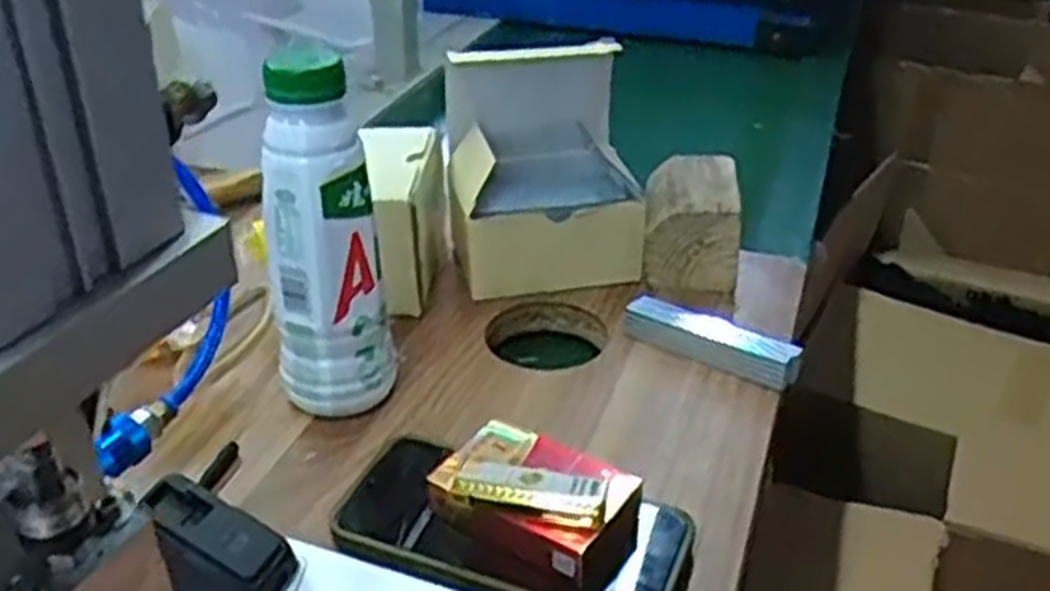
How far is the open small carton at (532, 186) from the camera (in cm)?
67.7
